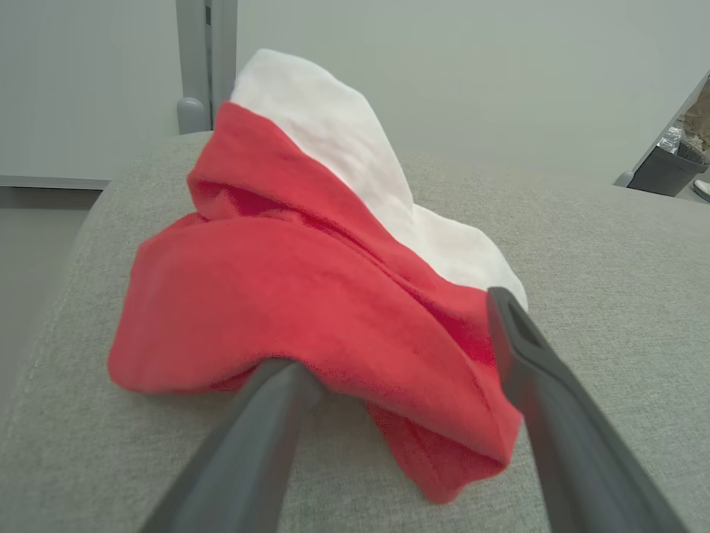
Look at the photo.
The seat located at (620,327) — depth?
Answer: 9.0 inches
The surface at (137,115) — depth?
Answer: 23.3 inches
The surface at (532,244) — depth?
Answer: 10.9 inches
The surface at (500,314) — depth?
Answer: 3.5 inches
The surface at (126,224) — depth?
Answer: 9.8 inches
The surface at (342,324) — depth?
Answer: 3.7 inches
